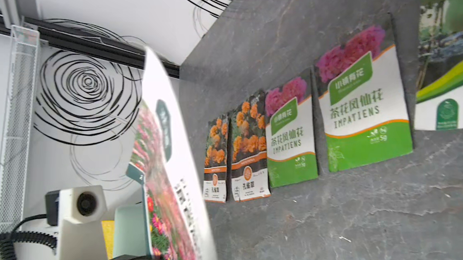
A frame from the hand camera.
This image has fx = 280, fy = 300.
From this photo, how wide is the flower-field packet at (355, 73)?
roughly 10.0 centimetres
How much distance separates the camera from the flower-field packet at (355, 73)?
Maybe 32.2 centimetres.
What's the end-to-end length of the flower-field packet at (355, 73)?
14.3 centimetres or so.
